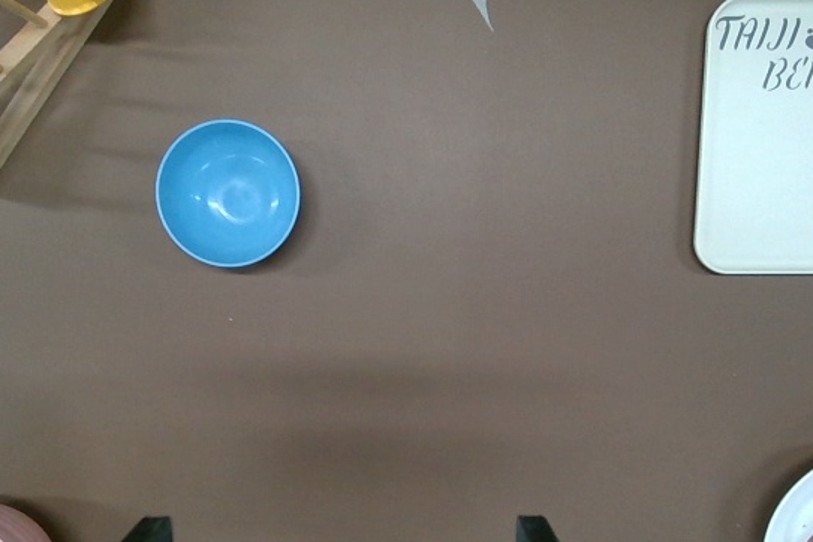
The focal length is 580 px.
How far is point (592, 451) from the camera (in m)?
0.608
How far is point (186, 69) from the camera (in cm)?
57.3
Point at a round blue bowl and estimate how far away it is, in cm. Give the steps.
Location: (228, 195)
Edges: (228, 120), (228, 268)
Size in pixels = 268 - 120 = 148 px
Actual size ~ 13.7 cm
Distance = focal length * actual size / size in pixels = 580 * 13.7 / 148 = 53.7 cm
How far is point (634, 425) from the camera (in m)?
0.603
